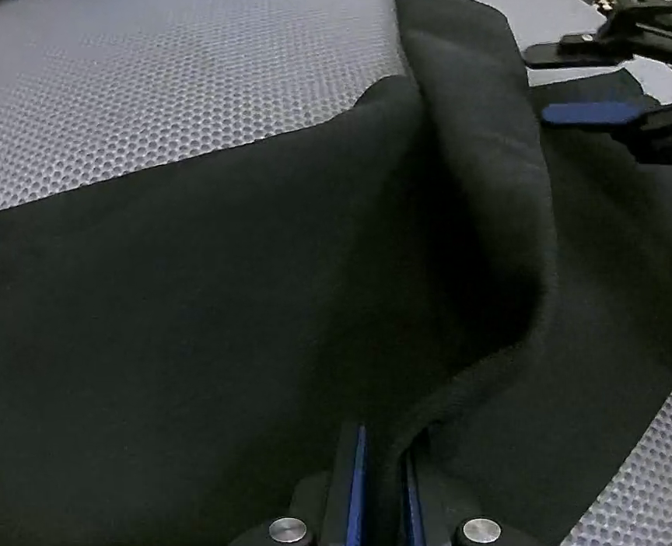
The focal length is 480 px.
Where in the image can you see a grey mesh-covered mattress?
[145, 42]

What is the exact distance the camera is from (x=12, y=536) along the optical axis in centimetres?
9.8

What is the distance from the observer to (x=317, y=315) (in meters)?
0.158

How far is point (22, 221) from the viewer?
166 mm

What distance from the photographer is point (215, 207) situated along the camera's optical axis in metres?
0.172

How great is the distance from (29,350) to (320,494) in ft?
0.357

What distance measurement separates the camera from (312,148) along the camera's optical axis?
0.194 metres

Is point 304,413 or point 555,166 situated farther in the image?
point 555,166

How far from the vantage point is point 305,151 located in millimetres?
193

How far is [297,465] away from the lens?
12.7 centimetres

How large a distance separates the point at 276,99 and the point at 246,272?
12.1 cm

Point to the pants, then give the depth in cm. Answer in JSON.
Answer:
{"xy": [470, 50], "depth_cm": 27.5}

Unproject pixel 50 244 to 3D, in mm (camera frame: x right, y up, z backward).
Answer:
(-108, 13, -158)

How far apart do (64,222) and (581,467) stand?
0.214 metres

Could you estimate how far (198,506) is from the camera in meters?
0.116

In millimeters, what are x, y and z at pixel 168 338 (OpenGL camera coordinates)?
(-53, -20, -143)

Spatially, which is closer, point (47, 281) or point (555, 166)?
point (47, 281)

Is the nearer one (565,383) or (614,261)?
(565,383)

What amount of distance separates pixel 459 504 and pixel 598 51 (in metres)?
0.233
